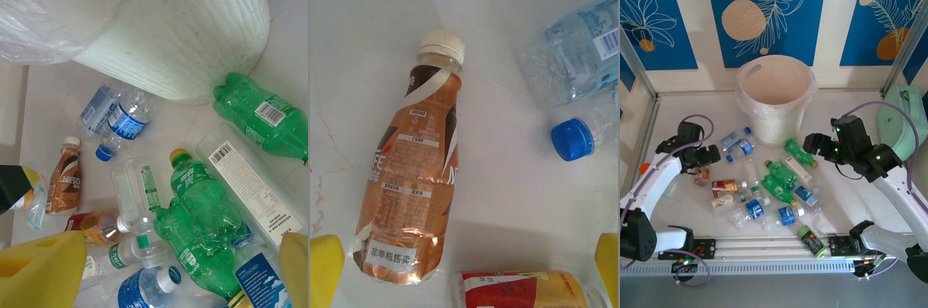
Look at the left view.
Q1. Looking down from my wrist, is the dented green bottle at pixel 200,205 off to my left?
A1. No.

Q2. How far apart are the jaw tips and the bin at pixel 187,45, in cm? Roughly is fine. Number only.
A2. 21

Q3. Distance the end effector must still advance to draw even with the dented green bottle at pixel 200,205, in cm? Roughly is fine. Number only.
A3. 16

